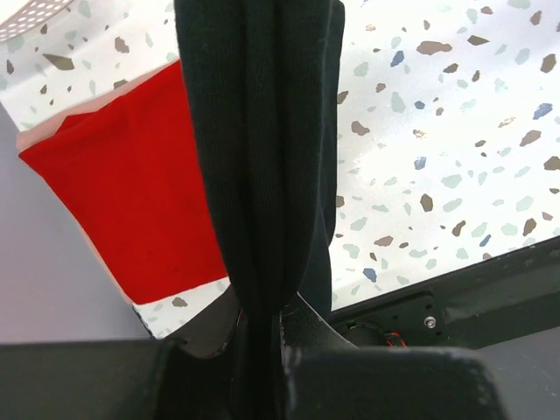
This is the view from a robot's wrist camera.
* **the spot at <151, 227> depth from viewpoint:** 14.3 inches
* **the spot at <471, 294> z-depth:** 15.4 inches
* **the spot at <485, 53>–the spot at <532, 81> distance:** 2.1 inches
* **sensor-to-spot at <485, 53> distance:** 12.4 inches
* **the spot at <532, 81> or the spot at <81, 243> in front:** the spot at <532, 81>
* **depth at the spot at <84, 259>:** 16.8 inches
